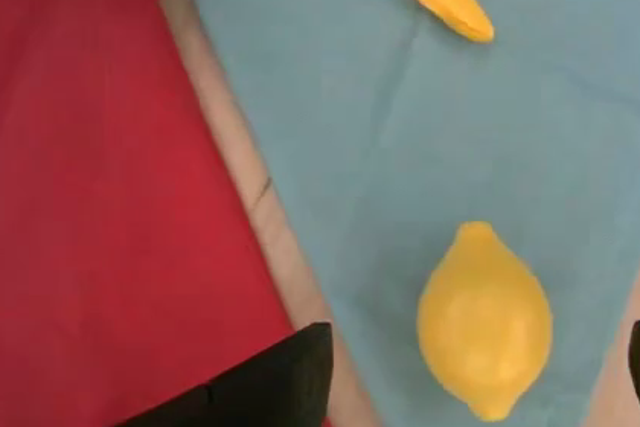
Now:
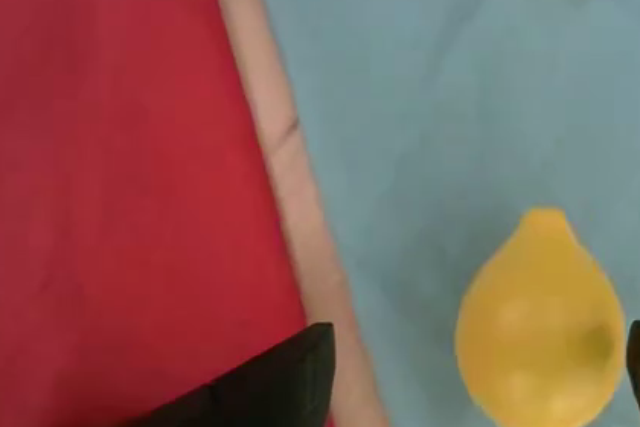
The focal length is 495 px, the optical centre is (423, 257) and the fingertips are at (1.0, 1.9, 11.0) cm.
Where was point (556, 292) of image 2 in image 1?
[492, 286]
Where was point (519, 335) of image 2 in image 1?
[467, 323]
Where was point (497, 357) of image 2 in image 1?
[451, 342]
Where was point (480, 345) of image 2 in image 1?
[437, 334]
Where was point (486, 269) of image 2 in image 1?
[435, 274]
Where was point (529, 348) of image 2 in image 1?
[475, 332]
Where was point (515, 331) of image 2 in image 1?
[464, 320]
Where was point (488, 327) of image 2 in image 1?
[442, 319]
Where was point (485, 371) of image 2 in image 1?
[443, 355]
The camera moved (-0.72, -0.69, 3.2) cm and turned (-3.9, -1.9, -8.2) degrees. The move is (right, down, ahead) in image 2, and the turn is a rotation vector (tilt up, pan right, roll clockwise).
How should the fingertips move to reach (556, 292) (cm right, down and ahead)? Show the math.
Same point in image 1: (492, 286)
Lens distortion: small
With the camera's turn undone = (492, 286) rotated by (3.9, 1.9, 8.2) degrees = (506, 263)
Shift in x = 506 - 556 = -50 px
Pixels from centre = 506 - 423 = 83 px
Depth = (focal length * move right - pixels from centre * move ahead) / shift = (495 * (-0.72) - 83 * 3.2) / (-50) = (-356.4 - 265.6) / (-50) = -622 / (-50) = 12.4 cm
Right of the camera = (x - centre x) * depth / focal length = (556 - 423) * 12.4 / 495 = 3.3 cm
Down from the camera = (y - centre y) * depth / focal length = (292 - 257) * 12.4 / 495 = 0.9 cm
Offset = (right, down, depth) - fingertips = (3.3, 0.9, 12.4) - (1.0, 1.9, 11.0) = (2.3, -1.0, 1.4) cm
Between the fingers? no
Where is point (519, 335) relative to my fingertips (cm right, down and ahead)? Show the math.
Same point in image 1: (467, 323)
Lens distortion: small
With the camera's turn undone = (467, 323) rotated by (3.9, 1.9, 8.2) degrees = (476, 296)
Shift in x = 476 - 519 = -43 px
Pixels from centre = 476 - 423 = 53 px
Depth = (focal length * move right - pixels from centre * move ahead) / shift = (495 * (-0.72) - 53 * 3.2) / (-43) = (-356.4 - 169.6) / (-43) = -526 / (-43) = 12.2 cm
Right of the camera = (x - centre x) * depth / focal length = (519 - 423) * 12.2 / 495 = 2.4 cm
Down from the camera = (y - centre y) * depth / focal length = (335 - 257) * 12.2 / 495 = 1.9 cm
Offset = (right, down, depth) - fingertips = (2.4, 1.9, 12.2) - (1.0, 1.9, 11.0) = (1.4, 0.0, 1.2) cm
Between the fingers? maybe
